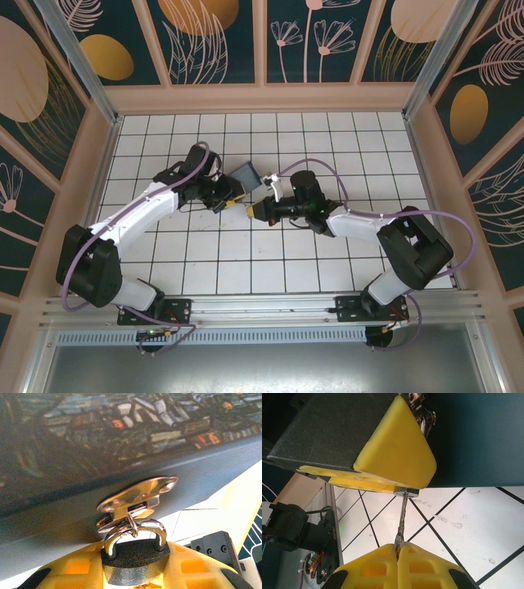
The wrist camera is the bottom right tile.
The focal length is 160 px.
The padlock @ (406, 492) has a depth from the camera of 9 cm.
Point (280, 490) appears at a camera distance of 62 cm.
In this image, the depth of point (290, 405) is roughly 7 cm.
